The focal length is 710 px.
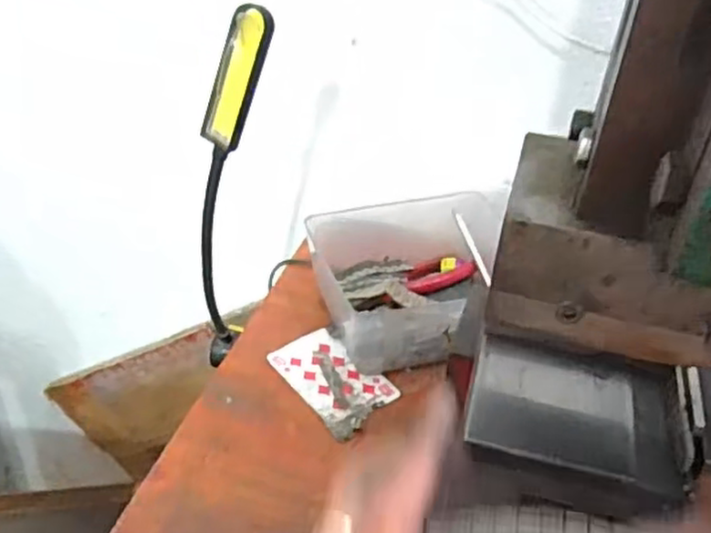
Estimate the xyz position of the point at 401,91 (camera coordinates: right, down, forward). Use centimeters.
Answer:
(3.9, -14.9, 60.9)

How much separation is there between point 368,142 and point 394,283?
161 millimetres

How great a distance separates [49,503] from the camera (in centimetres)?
92.2

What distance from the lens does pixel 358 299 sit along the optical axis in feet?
1.760

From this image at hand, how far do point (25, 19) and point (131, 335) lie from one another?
1.402 ft

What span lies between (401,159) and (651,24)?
0.431 metres

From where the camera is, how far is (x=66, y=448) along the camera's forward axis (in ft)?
3.504

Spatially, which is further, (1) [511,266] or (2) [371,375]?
(2) [371,375]

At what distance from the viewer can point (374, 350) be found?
0.481 m

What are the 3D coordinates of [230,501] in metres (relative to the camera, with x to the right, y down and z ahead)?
(-0.073, 0.137, 0.415)

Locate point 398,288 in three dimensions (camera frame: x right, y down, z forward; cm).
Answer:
(3.3, 1.7, 54.3)

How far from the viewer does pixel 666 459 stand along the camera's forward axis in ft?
1.032

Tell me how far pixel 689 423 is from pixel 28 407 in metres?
0.953

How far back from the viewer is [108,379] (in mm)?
915

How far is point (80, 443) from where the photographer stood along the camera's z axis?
1070 millimetres

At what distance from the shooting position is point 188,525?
0.401 metres

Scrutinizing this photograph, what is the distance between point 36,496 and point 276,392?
23.14 inches

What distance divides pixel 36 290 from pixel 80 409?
176 millimetres

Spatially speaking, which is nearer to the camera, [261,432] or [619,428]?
[619,428]

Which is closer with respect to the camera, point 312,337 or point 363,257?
point 312,337

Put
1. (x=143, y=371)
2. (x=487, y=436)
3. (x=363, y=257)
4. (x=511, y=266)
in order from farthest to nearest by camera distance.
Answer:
(x=143, y=371)
(x=363, y=257)
(x=487, y=436)
(x=511, y=266)

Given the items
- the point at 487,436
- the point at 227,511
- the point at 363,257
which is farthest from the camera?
the point at 363,257

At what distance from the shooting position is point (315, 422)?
471 millimetres
